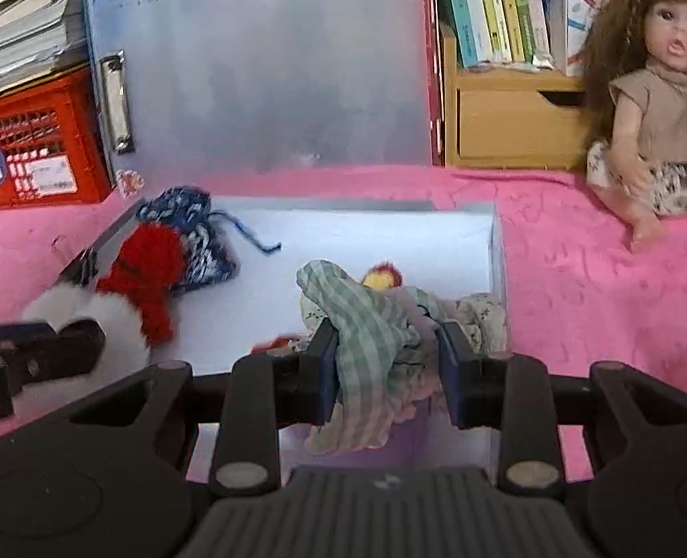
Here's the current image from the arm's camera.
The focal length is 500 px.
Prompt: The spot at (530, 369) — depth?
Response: 9.0 cm

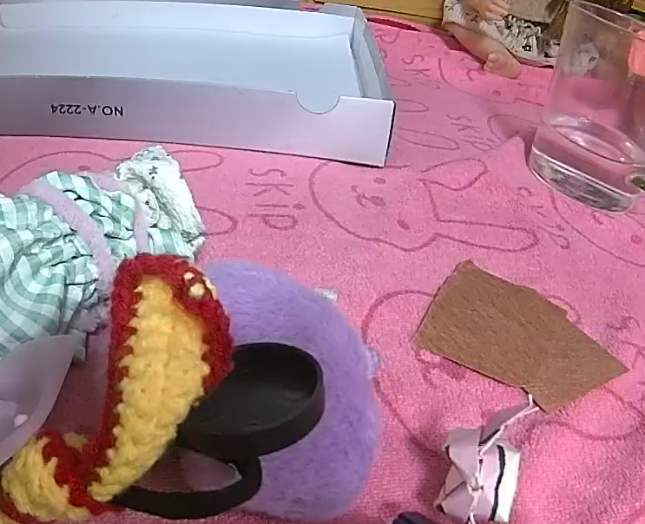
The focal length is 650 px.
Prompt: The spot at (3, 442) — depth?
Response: 12.5 cm

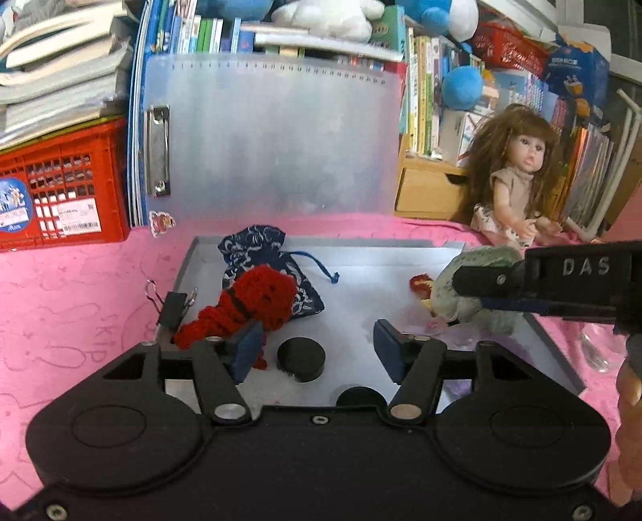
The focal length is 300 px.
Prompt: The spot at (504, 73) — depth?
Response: 43.1 cm

